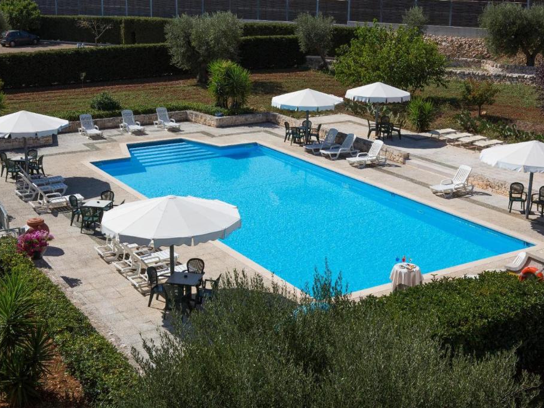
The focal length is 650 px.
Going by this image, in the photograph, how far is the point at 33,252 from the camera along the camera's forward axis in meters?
14.3

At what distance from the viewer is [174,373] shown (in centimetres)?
665

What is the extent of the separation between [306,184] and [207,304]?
14.6 meters

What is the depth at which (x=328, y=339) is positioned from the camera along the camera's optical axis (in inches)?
289

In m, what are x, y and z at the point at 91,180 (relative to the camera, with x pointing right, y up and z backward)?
(-5.83, 0.77, -21.03)

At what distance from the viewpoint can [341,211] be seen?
1967cm

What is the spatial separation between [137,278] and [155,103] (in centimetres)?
1891

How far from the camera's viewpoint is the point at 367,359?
6.50 meters

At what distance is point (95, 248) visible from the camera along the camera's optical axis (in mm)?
15265

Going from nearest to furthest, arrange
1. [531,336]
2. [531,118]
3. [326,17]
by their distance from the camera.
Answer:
[531,336] → [531,118] → [326,17]

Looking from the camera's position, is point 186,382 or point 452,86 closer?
point 186,382

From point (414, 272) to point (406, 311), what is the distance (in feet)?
11.4

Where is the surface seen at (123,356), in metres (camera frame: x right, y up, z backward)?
(-2.27, -2.34, -10.01)

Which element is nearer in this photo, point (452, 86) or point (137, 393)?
point (137, 393)

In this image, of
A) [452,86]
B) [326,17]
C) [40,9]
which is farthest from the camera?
[40,9]

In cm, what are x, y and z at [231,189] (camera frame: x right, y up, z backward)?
(-133, 50, -2171)

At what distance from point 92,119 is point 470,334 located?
2164cm

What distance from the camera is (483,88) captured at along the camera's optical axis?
28.3 m

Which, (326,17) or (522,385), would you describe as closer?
(522,385)

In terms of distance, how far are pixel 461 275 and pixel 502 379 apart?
786cm

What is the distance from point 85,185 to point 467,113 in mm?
15627

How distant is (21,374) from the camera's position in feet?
30.9

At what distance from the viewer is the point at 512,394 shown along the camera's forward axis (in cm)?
680
